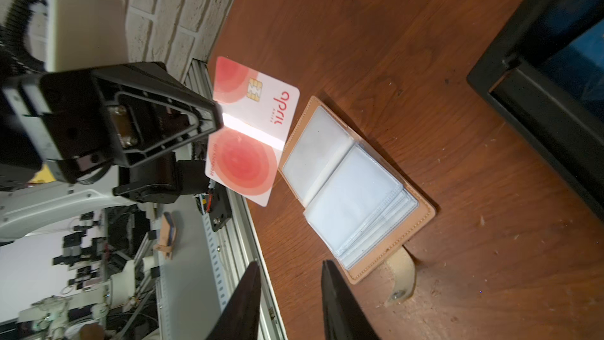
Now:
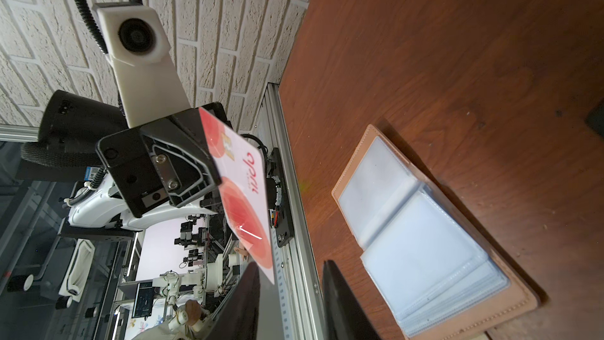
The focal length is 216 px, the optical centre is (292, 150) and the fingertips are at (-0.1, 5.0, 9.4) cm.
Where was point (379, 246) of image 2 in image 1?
[321, 200]
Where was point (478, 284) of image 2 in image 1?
[397, 210]
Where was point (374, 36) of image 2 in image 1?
[313, 16]
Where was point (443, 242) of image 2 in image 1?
[372, 184]
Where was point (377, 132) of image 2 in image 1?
[319, 102]
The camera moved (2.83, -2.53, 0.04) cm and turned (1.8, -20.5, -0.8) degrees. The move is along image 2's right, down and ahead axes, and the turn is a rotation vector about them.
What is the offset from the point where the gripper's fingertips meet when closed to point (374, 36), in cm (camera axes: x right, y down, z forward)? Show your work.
Same point in image 1: (313, 16)
Lens distortion: small
With the camera's turn undone = (313, 16) rotated by (-1.8, 20.5, 0.8) degrees = (398, 12)
Shift in x = 398 − 374 = 24 px
Pixels from centre = 398 − 292 = 106 px
Depth = (focal length × move right − pixels from centre × move ahead) ÷ shift = (216 × 2.83 − 106 × 0.04) ÷ 24 = (611.28 − 4.24) ÷ 24 = 607.04 ÷ 24 = 25.3 cm
Right of the camera ≈ 9.7 cm
Down from the camera ≈ -12.5 cm
Offset = (right, down, depth) − fingertips = (9.7, -12.5, 25.3) − (-0.1, 5.0, 9.4) = (9.8, -17.5, 15.9) cm
Between the fingers? no
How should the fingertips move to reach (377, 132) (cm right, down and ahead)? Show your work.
Same point in image 1: (319, 102)
Lens distortion: small
With the camera's turn undone = (319, 102) rotated by (-1.8, 20.5, 0.8) degrees = (405, 105)
Shift in x = 405 − 377 = 28 px
Pixels from centre = 405 − 292 = 113 px
Depth = (focal length × move right − pixels from centre × move ahead) ÷ shift = (216 × 2.83 − 113 × 0.04) ÷ 28 = (611.28 − 4.52) ÷ 28 = 606.76 ÷ 28 = 21.7 cm
Right of the camera ≈ 8.6 cm
Down from the camera ≈ -1.6 cm
Offset = (right, down, depth) − fingertips = (8.6, -1.6, 21.7) − (-0.1, 5.0, 9.4) = (8.7, -6.6, 12.3) cm
Between the fingers? no
